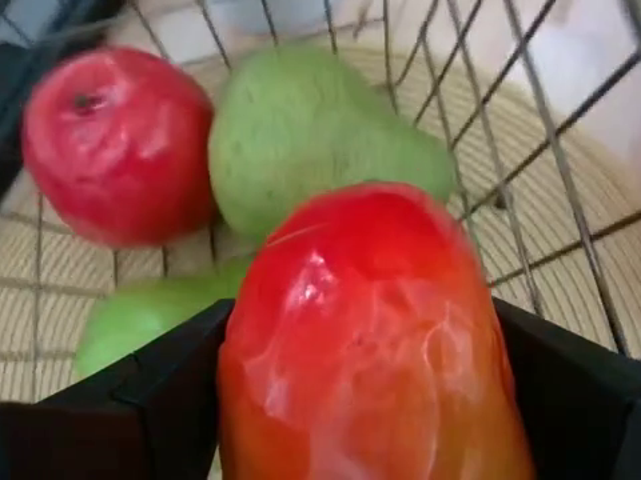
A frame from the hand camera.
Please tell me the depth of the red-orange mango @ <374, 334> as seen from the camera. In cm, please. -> 7.0 cm
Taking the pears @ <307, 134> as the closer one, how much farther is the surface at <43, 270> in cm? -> 8.3 cm
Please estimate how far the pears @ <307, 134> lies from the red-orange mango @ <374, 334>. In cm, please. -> 9.5 cm
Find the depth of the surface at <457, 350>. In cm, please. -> 7.1 cm
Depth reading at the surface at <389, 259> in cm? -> 7.7 cm
